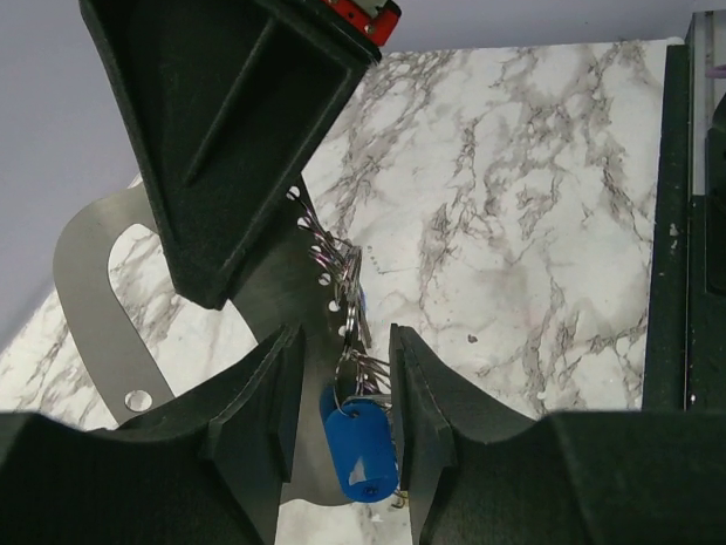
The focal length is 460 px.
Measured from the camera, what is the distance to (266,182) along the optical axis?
128 mm

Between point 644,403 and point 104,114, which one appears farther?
point 104,114

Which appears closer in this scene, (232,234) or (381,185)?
(232,234)

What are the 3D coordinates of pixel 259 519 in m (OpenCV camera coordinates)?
(-0.021, 0.051, 0.093)

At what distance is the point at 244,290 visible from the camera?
146 millimetres

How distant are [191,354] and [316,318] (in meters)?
0.395

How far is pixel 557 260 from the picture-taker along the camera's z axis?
441 millimetres

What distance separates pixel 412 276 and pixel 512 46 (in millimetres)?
410

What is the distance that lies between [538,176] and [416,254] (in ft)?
0.534

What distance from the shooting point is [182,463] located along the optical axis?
0.055 m

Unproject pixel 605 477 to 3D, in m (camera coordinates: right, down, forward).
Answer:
(0.017, 0.014, 0.031)

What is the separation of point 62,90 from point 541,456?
0.757 meters

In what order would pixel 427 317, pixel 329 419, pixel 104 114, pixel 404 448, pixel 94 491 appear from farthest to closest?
pixel 104 114 → pixel 427 317 → pixel 329 419 → pixel 404 448 → pixel 94 491

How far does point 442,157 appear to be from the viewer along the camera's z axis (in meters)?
0.562

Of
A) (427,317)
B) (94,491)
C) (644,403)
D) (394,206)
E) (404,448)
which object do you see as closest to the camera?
(94,491)

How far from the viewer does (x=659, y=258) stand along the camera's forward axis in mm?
418

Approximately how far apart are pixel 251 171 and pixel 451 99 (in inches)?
21.80

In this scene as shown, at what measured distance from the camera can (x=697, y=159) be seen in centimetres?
46.2

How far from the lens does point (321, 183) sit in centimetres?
59.5

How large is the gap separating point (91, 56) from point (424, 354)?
2.409 feet

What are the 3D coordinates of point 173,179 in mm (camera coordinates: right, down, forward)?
(-51, -25, 125)

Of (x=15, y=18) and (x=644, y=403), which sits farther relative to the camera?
(x=15, y=18)

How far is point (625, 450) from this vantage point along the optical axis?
32mm
